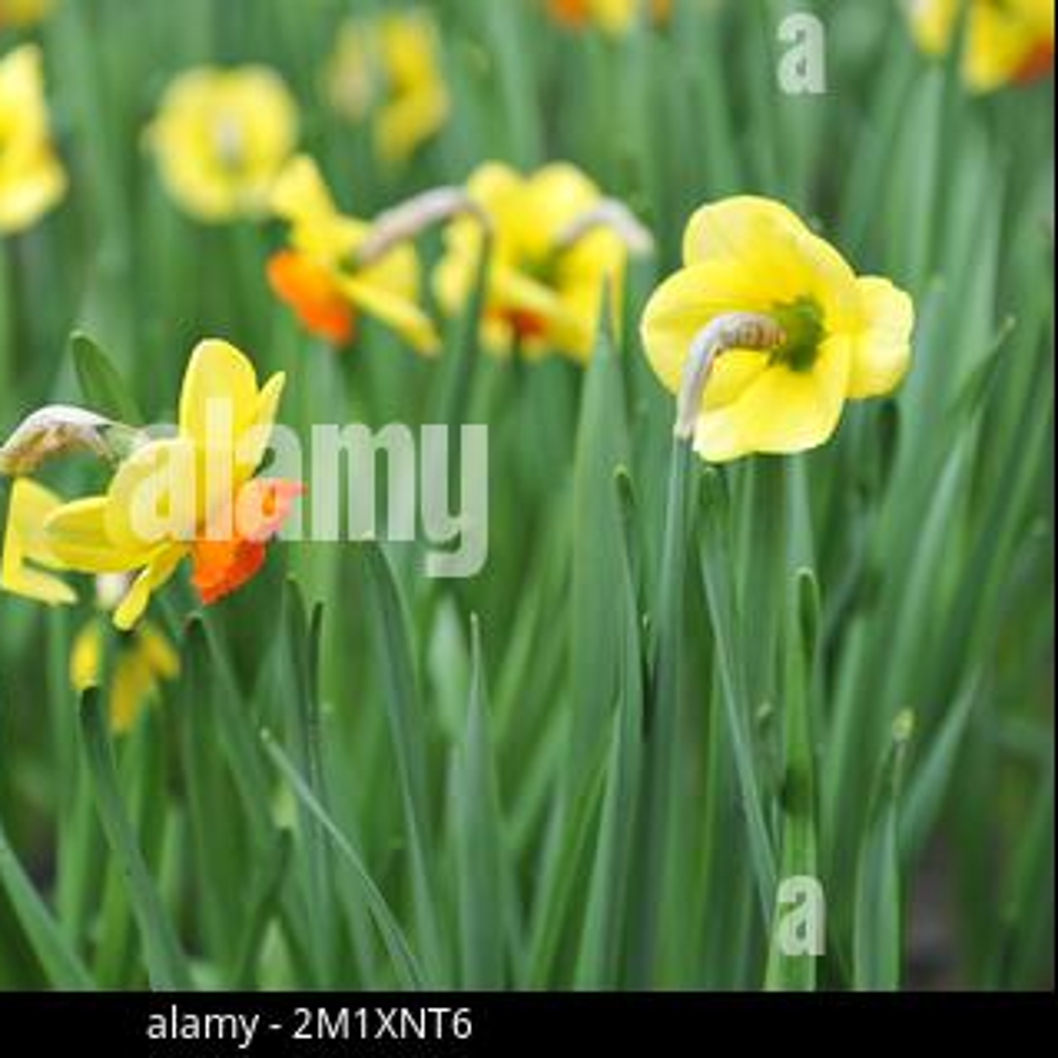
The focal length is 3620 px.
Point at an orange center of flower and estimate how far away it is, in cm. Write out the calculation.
Position in the image: (243, 538)
Edge pixels: (200, 595), (286, 482)
Span in pixels = √((286 - 200)² + (595 - 482)²) = 142 px
True span ≈ 3.5 cm
Distance = focal length · true span / span in pixels = 3620 · 3.5 / 142 = 89.2 cm
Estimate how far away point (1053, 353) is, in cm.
118.6
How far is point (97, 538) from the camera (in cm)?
89.6
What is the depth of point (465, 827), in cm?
101.3
